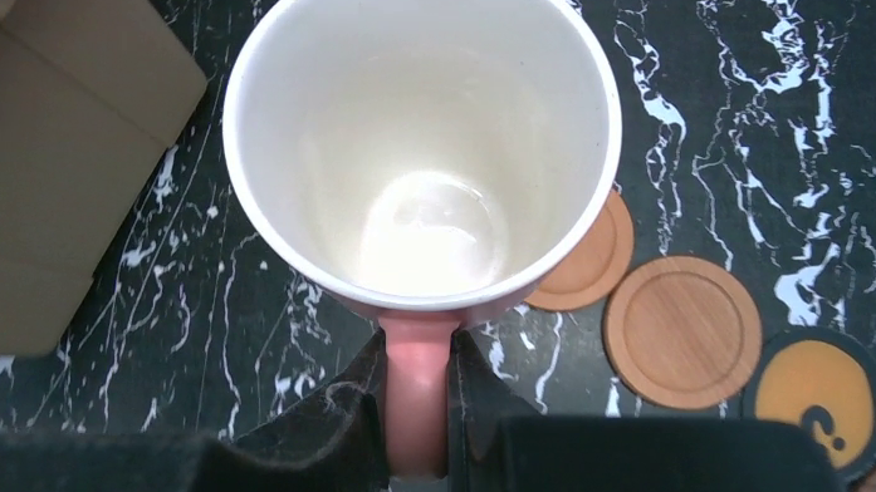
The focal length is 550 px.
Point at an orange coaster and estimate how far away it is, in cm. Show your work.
Pixel: (683, 331)
Edge pixels: (605, 332), (761, 332)
Size in pixels = 761 - 605 = 156 px
True size ~ 9.0 cm
Distance from the camera = focal length * true size / size in pixels = 550 * 9.0 / 156 = 31.7 cm
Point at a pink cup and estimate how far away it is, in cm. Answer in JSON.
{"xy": [424, 118], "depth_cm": 15.3}
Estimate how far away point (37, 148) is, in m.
0.242
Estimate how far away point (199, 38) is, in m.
0.360
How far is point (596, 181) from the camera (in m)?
0.112
